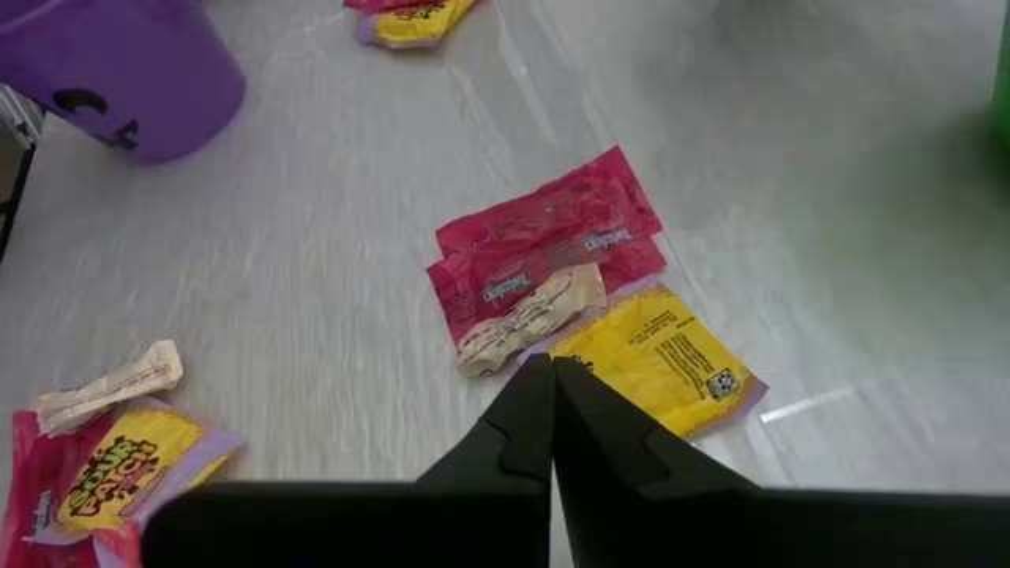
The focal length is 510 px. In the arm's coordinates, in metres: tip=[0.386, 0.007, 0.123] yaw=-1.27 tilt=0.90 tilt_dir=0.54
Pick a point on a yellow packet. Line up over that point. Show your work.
Yellow packet: at (655, 362)
Going straight down, the gripper lands at: (614, 468)
Gap right in the image: about 0.023 m
Gap up in the image: about 0.042 m
Image right, in the arm's axes = (cos(yaw), sin(yaw)) = (cos(-1.27), sin(-1.27)) = (0.296, -0.955)
Image up, in the arm's axes = (-sin(yaw), cos(yaw)) = (0.955, 0.296)
Move = gap right * image right + gap up * image up = 0.023 * (0.296, -0.955) + 0.042 * (0.955, 0.296) = (0.047, -0.010) m
New position = tip + move = (0.386, 0.007) + (0.047, -0.010) = (0.433, -0.003) m
Length of the move = sqrt(0.047^2 + (-0.010)^2) = 0.048 m
Already lined up (within 0.02 m)? 0.048 >= 0.02, so no
